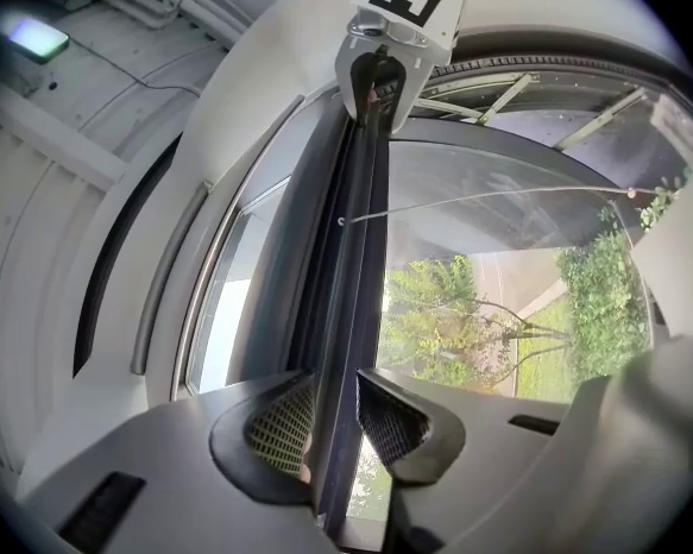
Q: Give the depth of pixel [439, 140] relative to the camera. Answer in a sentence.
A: Looking through the camera, pixel [439, 140] is about 307 millimeters away.
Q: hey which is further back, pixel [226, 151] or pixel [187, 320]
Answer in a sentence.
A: Comparing how far pixel [226, 151] and pixel [187, 320] are from the camera, the farther is pixel [226, 151].
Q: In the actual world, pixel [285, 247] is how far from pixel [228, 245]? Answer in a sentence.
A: Pixel [285, 247] and pixel [228, 245] are 694 millimeters apart.
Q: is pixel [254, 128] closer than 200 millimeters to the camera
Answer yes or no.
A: no
